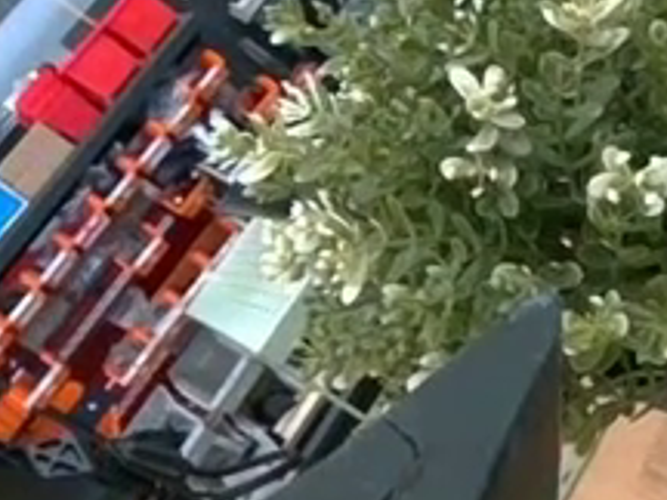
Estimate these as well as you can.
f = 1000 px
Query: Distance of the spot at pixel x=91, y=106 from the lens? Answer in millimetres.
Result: ~2263 millimetres
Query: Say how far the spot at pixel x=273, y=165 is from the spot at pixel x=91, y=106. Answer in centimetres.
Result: ~204.9 centimetres
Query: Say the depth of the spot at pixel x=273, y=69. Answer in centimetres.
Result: ~231.5 centimetres
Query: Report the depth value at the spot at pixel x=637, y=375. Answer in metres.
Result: ~0.257 metres
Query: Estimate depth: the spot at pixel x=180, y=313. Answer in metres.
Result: ~2.360 metres
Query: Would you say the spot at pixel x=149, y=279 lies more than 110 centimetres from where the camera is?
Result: yes
